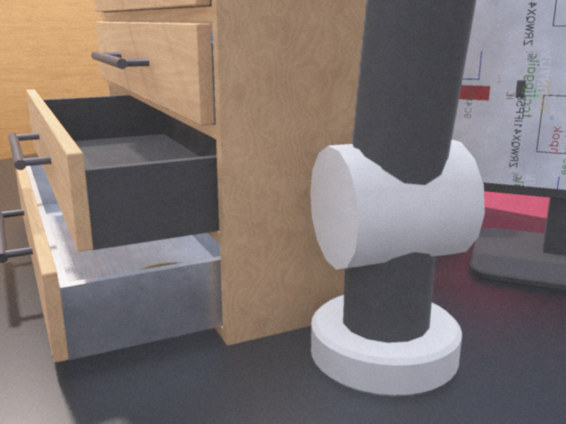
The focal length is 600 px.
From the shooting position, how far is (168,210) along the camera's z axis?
20.36 inches

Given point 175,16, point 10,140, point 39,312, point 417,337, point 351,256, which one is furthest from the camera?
point 10,140

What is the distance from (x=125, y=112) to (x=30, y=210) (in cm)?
34.4

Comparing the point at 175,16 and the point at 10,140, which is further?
the point at 10,140

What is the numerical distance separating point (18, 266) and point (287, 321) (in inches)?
14.46

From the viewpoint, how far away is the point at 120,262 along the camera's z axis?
71.5 centimetres

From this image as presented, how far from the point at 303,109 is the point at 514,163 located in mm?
333

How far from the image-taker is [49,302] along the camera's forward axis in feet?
1.61

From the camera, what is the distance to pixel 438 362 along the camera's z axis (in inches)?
18.93

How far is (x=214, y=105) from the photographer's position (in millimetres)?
509

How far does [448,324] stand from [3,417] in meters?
0.37

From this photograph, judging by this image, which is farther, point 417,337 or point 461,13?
point 417,337

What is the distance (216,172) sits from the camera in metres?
0.53

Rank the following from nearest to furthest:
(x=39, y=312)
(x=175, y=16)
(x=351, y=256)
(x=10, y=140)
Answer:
(x=351, y=256), (x=175, y=16), (x=39, y=312), (x=10, y=140)

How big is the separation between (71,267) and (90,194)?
247mm

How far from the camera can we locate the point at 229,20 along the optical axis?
476 mm

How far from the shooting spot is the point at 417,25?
1.316 feet

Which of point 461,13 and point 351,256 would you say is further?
point 351,256

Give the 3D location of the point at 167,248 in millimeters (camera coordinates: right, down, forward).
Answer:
(-146, 46, 759)

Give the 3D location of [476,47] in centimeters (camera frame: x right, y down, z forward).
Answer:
(22.7, -19.3, 70.5)

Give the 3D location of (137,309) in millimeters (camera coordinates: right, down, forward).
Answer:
(-128, 86, 530)

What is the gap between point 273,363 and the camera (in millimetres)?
530

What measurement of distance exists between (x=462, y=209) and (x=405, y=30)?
14.5 cm
